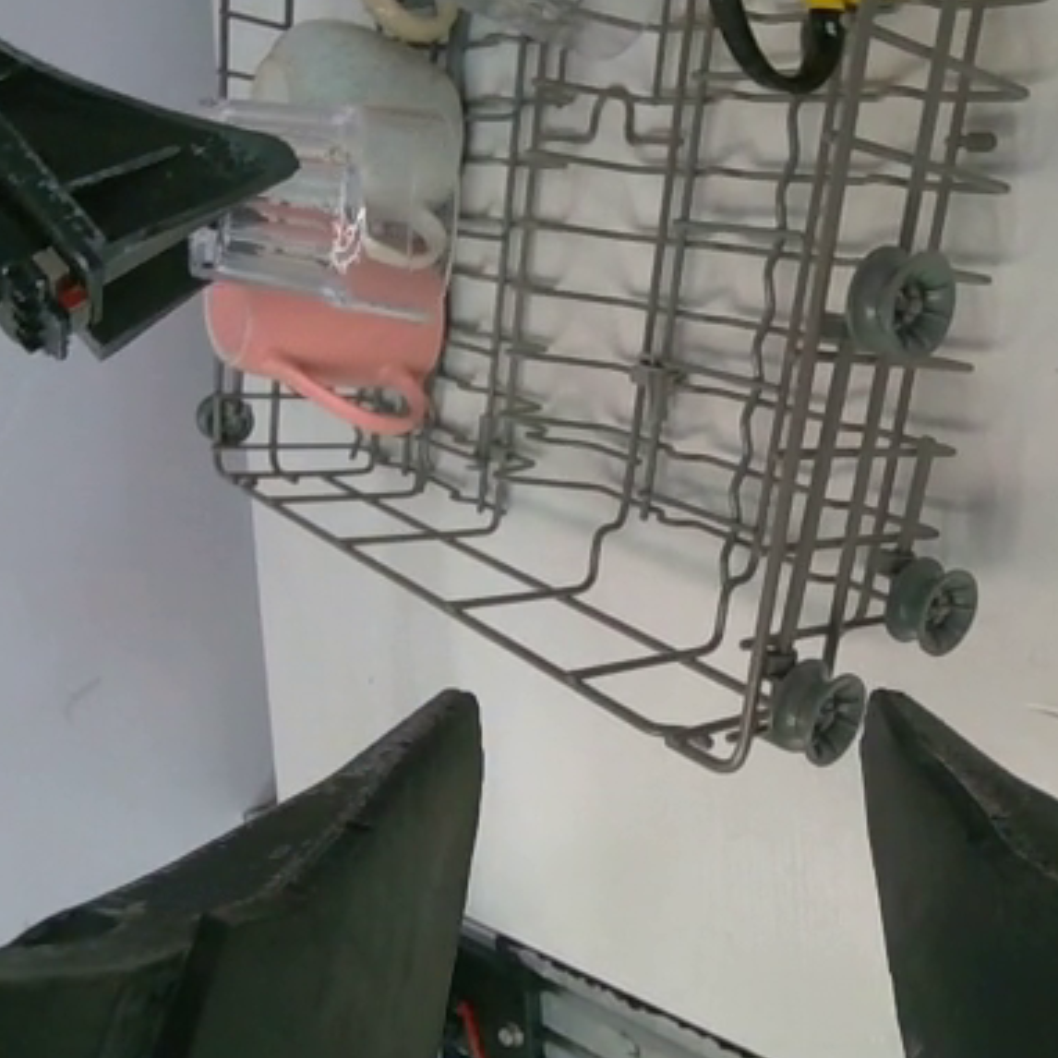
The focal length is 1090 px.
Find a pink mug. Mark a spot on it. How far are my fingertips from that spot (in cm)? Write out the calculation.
Where the fingertips would meet: pixel (673, 695), depth: about 14.9 cm
Pink mug: pixel (281, 336), depth: about 54.0 cm
Ahead = object depth - fingertip depth = 54.0 - 14.9 = 39.1 cm
Right of the fingertips: about -20.2 cm
Down from the fingertips: about -13.5 cm
Distance = sqrt(ahead^2 + right^2 + down^2) = sqrt(39.1^2 + (-20.2)^2 + (-13.5)^2) = 46.0 cm
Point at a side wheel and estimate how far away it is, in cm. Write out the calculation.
Location: (818, 713)
Edges: (799, 751), (829, 680)
Apparent size = sqrt((829 - 799)^2 + (751 - 680)^2) = 77 px
Physical size: about 2.3 cm
Depth = focal length * physical size / apparent size = 1090 * 2.3 / 77 = 32.6 cm
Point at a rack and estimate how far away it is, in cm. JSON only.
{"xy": [663, 488], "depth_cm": 48.7}
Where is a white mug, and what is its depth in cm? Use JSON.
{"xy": [330, 62], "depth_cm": 50.8}
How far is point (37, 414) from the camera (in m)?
0.782
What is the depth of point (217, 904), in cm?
7.8
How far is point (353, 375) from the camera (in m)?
0.571
